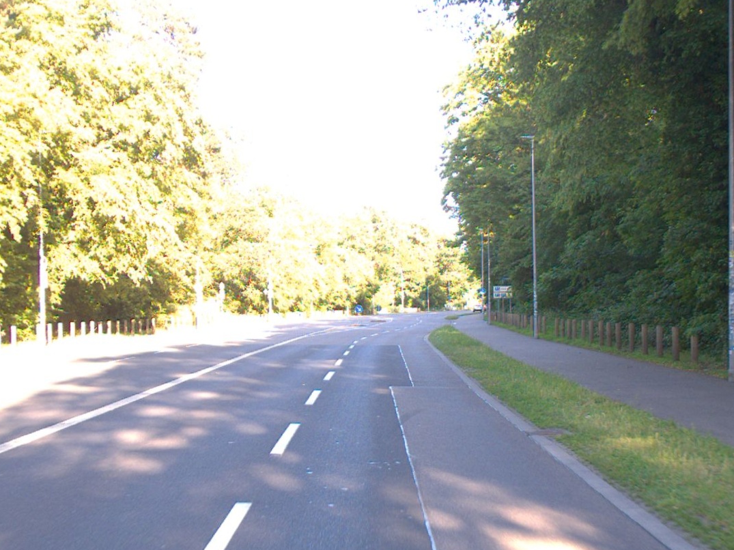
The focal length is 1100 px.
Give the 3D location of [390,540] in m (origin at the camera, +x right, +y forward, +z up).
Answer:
(0.16, 7.42, -1.71)

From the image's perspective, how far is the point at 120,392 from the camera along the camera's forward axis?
786 inches

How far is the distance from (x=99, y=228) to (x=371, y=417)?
3810cm

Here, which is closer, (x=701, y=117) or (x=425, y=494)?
(x=425, y=494)

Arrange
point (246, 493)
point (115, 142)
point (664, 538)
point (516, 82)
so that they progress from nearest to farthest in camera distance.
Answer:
point (664, 538) → point (246, 493) → point (516, 82) → point (115, 142)

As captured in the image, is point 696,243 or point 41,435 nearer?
point 41,435

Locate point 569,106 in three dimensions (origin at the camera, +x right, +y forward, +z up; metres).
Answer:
(4.59, 25.00, 3.64)

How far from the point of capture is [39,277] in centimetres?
4952

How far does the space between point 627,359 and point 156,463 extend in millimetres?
21228

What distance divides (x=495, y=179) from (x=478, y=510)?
2329 inches

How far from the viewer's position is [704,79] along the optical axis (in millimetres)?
24691

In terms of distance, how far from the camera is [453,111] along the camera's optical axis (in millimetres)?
67741

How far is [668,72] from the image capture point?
2442cm

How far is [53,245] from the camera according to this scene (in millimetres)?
52151

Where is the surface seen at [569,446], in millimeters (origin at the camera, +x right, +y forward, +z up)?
(2326, 12619, -1883)

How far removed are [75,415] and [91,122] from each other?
118ft

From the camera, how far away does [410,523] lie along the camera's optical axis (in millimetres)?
7929

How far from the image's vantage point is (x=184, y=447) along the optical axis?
12.1 m

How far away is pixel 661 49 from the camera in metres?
23.6

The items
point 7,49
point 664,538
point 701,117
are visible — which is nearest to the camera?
point 664,538

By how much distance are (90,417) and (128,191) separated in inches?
1361

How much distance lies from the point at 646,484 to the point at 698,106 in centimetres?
1667
